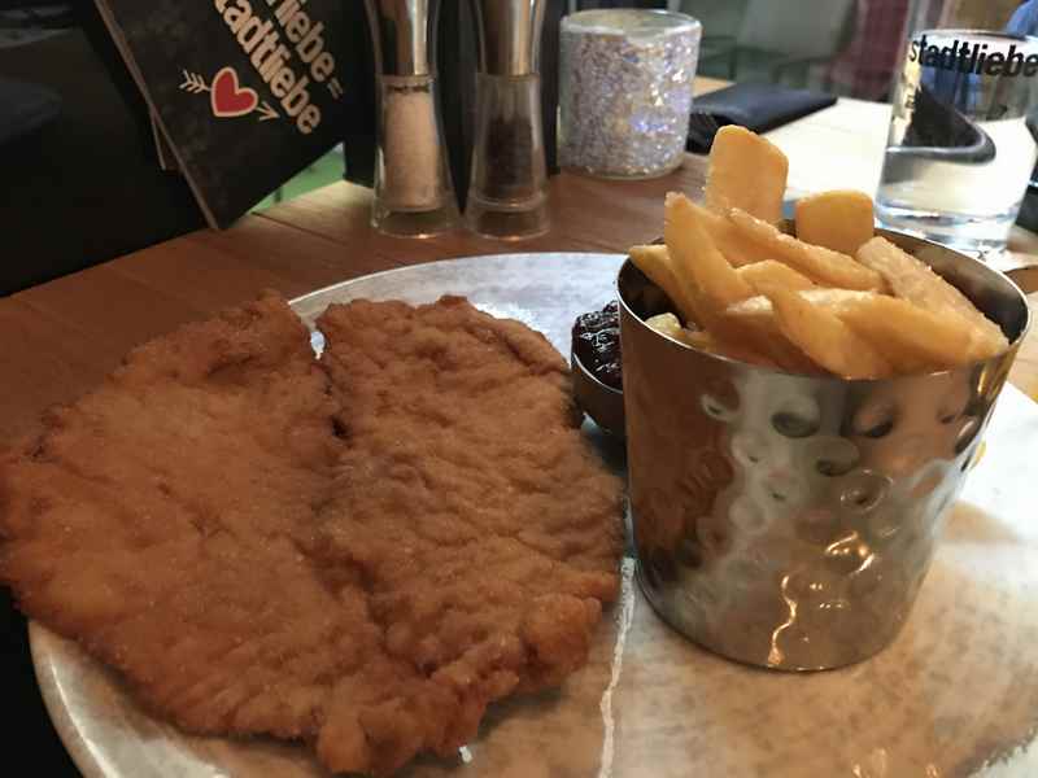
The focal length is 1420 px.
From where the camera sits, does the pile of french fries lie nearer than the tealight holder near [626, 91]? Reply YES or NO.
YES.
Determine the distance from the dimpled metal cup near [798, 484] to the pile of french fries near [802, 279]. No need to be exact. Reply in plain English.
Best guess: 5 cm.
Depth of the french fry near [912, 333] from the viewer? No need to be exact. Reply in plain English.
The depth is 30 cm.
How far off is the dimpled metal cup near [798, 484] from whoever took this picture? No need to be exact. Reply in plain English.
Close to 32 cm.
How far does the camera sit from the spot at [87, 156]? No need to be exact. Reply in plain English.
About 55 cm from the camera.
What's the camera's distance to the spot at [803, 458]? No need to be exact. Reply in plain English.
The spot at [803, 458] sits about 31 cm away.
